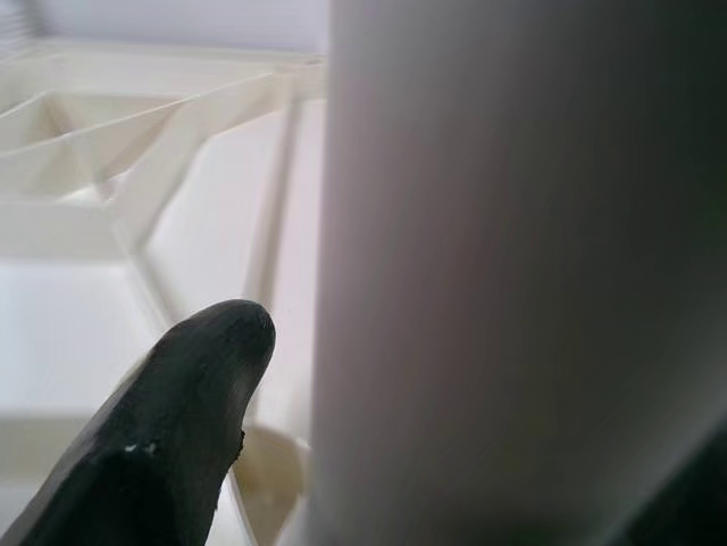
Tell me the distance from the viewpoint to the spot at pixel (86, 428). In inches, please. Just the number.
2.4
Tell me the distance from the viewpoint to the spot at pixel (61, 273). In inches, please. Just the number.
7.7
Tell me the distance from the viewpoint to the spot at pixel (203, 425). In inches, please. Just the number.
2.5
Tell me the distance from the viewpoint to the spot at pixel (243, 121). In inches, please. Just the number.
13.5
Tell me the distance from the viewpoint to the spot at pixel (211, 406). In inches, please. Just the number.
2.6
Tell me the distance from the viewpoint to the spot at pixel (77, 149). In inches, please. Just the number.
10.1
